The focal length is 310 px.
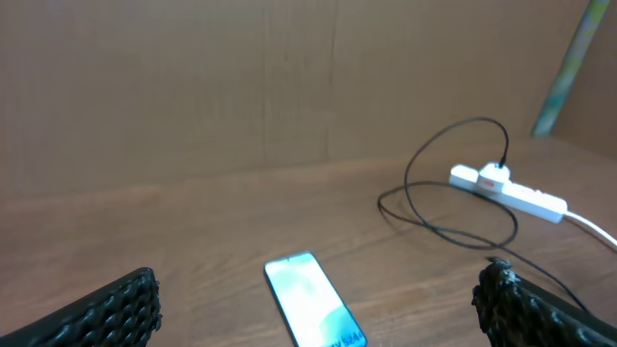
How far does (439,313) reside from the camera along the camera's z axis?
1.279 ft

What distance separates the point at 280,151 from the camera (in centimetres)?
69.8

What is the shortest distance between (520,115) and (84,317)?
3.558 feet

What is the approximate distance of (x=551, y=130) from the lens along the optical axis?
0.97 meters

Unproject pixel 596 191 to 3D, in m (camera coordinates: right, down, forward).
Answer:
(0.628, 0.038, 0.678)

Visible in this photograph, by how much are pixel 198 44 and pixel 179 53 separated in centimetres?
3.5

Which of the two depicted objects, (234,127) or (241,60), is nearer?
(241,60)

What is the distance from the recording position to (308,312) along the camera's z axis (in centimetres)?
37.5

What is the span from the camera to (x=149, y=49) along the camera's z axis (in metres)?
0.53

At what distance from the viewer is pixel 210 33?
0.55 m

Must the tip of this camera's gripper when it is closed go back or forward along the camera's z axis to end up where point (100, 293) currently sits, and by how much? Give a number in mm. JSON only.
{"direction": "back", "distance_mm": 23}

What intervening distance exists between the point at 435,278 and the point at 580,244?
29.0 cm

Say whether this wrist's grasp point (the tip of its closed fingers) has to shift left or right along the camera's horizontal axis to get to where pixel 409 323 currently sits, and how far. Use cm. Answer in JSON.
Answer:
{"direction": "right", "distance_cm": 12.2}

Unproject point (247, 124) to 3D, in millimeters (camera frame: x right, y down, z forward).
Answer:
(-128, -101, 646)

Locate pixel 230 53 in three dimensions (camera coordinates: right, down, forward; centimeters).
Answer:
(-14.4, -22.2, 57.5)

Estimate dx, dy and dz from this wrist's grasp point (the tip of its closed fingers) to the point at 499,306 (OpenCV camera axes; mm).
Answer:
(52, 2, -12)

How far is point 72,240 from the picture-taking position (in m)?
0.47

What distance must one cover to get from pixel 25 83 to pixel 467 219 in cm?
77.7

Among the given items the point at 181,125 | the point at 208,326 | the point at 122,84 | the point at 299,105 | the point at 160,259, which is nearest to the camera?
the point at 208,326

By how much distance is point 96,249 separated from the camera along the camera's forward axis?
46.3 centimetres

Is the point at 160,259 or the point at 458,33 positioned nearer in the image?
the point at 160,259

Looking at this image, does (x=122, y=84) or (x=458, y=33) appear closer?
(x=122, y=84)

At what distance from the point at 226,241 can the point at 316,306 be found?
18.4 centimetres

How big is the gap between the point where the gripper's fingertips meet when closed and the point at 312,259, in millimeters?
367

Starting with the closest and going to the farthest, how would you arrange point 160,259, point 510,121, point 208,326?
point 208,326, point 160,259, point 510,121

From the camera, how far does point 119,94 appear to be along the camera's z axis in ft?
1.78

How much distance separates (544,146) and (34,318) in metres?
1.16
